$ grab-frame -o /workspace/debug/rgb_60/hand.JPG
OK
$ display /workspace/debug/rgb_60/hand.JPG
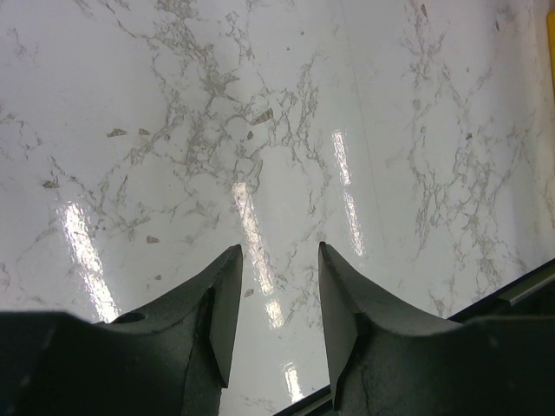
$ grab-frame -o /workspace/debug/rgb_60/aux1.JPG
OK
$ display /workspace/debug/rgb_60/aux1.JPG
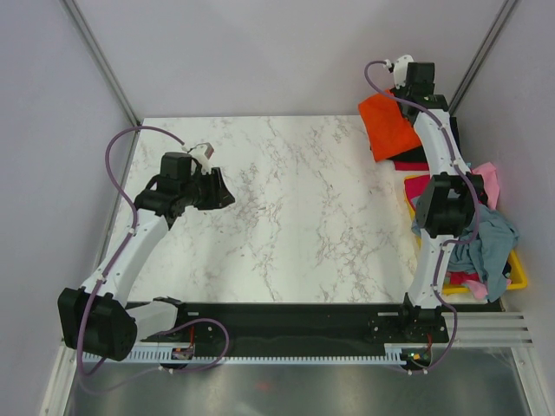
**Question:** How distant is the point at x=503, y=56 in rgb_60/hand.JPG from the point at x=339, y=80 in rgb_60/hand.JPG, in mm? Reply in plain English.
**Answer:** Around 265 mm.

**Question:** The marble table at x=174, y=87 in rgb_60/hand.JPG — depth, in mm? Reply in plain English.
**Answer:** It's 284 mm away.

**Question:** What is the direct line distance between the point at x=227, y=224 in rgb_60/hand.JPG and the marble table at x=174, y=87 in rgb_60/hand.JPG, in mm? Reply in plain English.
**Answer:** My estimate is 127 mm.

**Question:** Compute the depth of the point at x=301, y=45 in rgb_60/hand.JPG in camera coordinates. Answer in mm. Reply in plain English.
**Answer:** The point at x=301, y=45 in rgb_60/hand.JPG sits about 328 mm away.

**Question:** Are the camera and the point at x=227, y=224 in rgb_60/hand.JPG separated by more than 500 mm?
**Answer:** no

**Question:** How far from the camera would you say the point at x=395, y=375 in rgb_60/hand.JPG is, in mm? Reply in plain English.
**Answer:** Its depth is about 55 mm.

